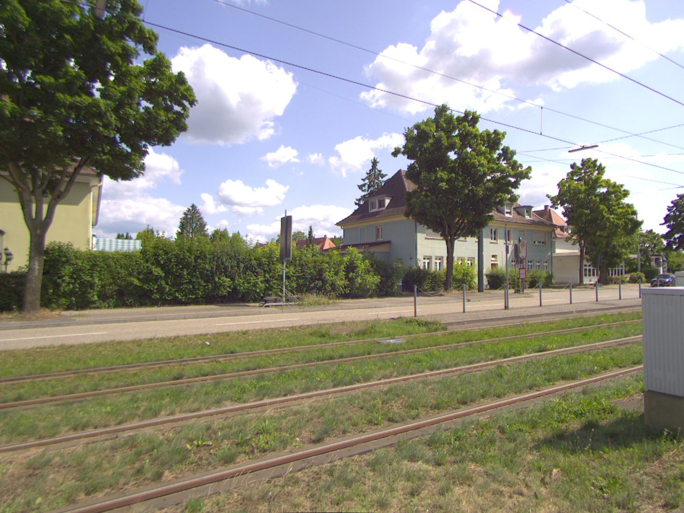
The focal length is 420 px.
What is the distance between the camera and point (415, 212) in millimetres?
30366

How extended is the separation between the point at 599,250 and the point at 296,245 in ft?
132

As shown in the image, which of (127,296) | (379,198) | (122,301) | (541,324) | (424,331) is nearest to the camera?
(424,331)

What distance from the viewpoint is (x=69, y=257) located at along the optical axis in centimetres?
1685

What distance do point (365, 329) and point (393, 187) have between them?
30.7 m

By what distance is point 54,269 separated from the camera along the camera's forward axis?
1636 cm

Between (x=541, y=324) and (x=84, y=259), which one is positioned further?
(x=84, y=259)

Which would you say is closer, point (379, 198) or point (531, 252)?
point (379, 198)

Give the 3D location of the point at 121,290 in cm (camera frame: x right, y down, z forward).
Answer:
(-961, 144, 1806)

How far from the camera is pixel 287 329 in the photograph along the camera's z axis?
9.69m

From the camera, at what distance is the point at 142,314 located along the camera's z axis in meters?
13.8

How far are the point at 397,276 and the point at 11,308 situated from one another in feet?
65.5

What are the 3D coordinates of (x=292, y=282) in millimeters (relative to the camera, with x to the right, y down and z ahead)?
(-2667, 1355, 22530)

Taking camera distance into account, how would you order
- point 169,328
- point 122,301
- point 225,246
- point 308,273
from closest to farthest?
point 169,328
point 122,301
point 225,246
point 308,273

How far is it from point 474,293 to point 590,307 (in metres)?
9.65

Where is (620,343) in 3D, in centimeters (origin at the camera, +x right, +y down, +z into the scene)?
(550, 166, 845)

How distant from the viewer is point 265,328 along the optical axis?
32.1 ft

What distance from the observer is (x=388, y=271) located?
26.0 m

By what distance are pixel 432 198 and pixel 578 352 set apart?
19.7m

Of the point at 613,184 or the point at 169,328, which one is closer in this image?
the point at 169,328

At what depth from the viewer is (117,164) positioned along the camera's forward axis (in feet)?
52.4

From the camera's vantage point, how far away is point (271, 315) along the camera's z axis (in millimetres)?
12924

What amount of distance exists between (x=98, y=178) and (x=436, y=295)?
20904 millimetres
